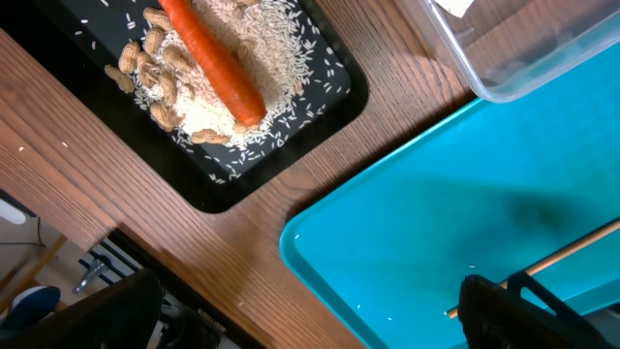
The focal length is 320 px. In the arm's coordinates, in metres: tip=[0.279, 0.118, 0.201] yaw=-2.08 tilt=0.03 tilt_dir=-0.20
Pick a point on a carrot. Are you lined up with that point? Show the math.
Carrot: pixel (237, 92)
Where the gripper would land: (312, 118)
Error right in the image ≈ -0.058 m
Error up in the image ≈ 0.027 m
Image right, in the arm's axes = (cos(yaw), sin(yaw)) = (cos(-2.08), sin(-2.08)) = (-0.487, -0.873)
Image up, in the arm's axes = (-sin(yaw), cos(yaw)) = (0.873, -0.487)
Move = error right · image right + error up · image up = -0.058 · (-0.487, -0.873) + 0.027 · (0.873, -0.487) = (0.052, 0.037) m
Target = tip + move = (0.279, 0.118) + (0.052, 0.037) = (0.331, 0.155) m
Distance to move = √(0.052² + 0.037²) = 0.064 m
Lined up (within 0.02 m)? 0.064 ≥ 0.02, so no
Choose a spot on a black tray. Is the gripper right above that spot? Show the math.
Black tray: pixel (40, 22)
Where the gripper would land: (312, 118)
Error right in the image ≈ -0.216 m
Error up in the image ≈ 0.075 m
Image right, in the arm's axes = (cos(yaw), sin(yaw)) = (cos(-2.08), sin(-2.08)) = (-0.487, -0.873)
Image up, in the arm's axes = (-sin(yaw), cos(yaw)) = (0.873, -0.487)
Move = error right · image right + error up · image up = -0.216 · (-0.487, -0.873) + 0.075 · (0.873, -0.487) = (0.171, 0.152) m
Target = tip + move = (0.279, 0.118) + (0.171, 0.152) = (0.450, 0.270) m
Distance to move = √(0.171² + 0.152²) = 0.229 m
Lined up (within 0.02 m)? 0.229 ≥ 0.02, so no
